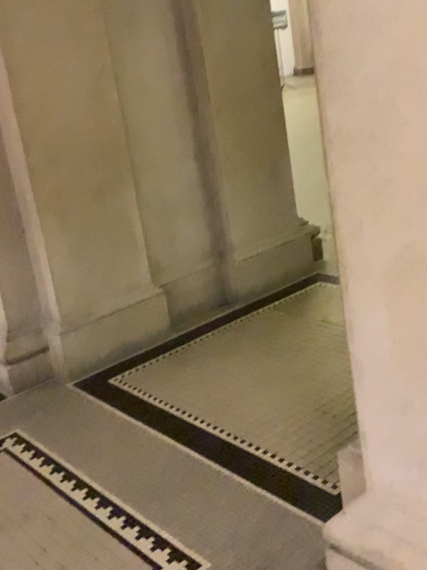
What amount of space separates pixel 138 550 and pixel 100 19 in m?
2.31

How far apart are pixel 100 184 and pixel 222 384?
1.10m

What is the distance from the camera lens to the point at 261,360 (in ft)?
11.1

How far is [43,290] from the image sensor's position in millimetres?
3402

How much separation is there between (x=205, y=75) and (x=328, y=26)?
7.83 feet

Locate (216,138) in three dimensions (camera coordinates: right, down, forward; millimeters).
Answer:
(14, -778, 3937)

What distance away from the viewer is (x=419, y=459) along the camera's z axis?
173 cm

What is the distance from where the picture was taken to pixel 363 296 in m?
1.70

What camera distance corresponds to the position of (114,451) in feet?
9.33

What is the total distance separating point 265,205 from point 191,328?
84 centimetres

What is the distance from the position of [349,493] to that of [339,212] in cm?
88

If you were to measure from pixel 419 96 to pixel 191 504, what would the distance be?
155cm

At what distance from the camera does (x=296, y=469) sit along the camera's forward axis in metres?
2.51

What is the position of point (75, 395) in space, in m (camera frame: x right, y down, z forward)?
(-0.61, 0.49, 3.36)

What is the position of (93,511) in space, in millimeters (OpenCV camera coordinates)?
(-389, 726, 2474)

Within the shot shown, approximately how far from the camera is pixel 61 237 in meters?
3.38

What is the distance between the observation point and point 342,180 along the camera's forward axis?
162 centimetres

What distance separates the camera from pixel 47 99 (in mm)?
3235
